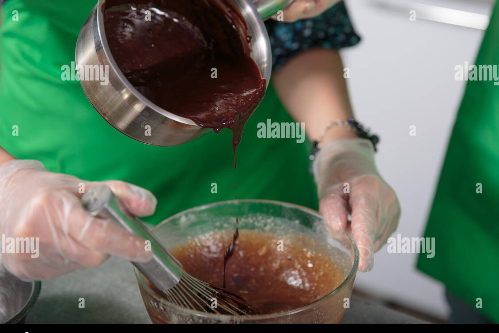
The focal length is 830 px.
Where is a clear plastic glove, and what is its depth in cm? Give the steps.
Location: (355, 196)
Edge pixels: (334, 140), (372, 268)
Apparent size = sqrt((372 - 334)**2 + (268 - 140)**2) = 134 px
True size ~ 15.1 cm
Distance = focal length * true size / apparent size = 830 * 15.1 / 134 = 93.5 cm
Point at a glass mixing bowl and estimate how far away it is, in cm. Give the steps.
Location: (262, 223)
Edge pixels: (137, 269), (357, 259)
Apparent size = sqrt((357 - 137)**2 + (269 - 259)**2) = 220 px
True size ~ 22.5 cm
Distance = focal length * true size / apparent size = 830 * 22.5 / 220 = 84.9 cm
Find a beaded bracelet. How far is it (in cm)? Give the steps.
Location: (348, 126)
Edge pixels: (311, 150), (367, 129)
Apparent size = sqrt((367 - 311)**2 + (150 - 129)**2) = 60 px
True size ~ 7.6 cm
Distance = focal length * true size / apparent size = 830 * 7.6 / 60 = 105.1 cm
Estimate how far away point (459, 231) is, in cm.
115.3
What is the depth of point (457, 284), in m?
1.177
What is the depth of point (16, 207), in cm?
73.0
